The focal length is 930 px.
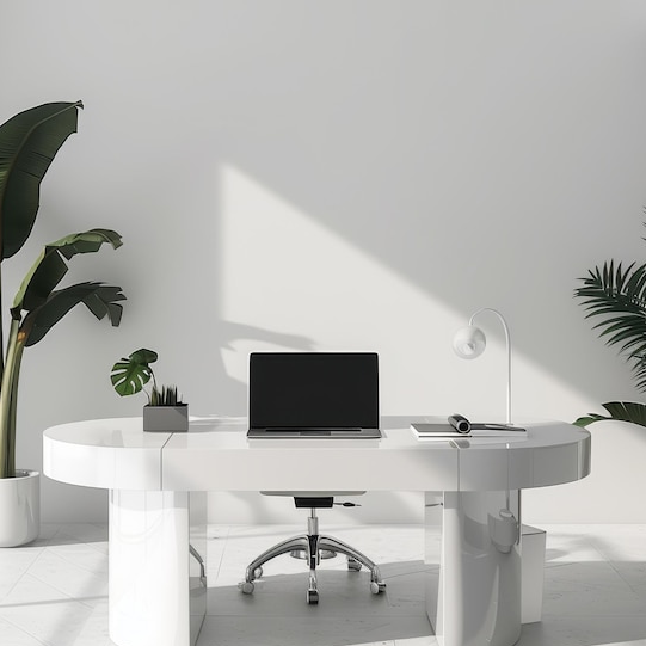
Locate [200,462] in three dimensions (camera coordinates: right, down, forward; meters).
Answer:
(-0.37, 0.42, 2.81)

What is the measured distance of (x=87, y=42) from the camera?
4.91m

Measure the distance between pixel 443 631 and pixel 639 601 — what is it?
1.07 meters

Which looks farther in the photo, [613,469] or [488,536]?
[613,469]

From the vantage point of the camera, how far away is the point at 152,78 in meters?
4.92

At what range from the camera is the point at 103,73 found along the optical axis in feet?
16.1

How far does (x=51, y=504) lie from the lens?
4972mm

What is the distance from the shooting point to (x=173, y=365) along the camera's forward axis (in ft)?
16.2

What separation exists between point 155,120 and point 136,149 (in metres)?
0.19

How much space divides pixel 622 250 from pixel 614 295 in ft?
1.33

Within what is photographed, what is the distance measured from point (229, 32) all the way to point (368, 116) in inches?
33.4

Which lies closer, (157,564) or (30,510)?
(157,564)

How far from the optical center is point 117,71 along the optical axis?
4.91 meters

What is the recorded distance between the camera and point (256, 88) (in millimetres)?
4936

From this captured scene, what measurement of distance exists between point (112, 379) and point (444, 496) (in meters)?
1.22

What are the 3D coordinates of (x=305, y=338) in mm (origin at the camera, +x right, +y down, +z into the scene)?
(-95, 82, 4952)

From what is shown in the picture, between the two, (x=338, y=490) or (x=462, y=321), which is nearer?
(x=338, y=490)

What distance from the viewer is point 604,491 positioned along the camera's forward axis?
4.97m

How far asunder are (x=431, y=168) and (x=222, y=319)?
4.46ft

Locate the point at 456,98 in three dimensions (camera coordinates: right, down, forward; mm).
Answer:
(703, -1181, 4933)

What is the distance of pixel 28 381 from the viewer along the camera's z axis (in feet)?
16.1
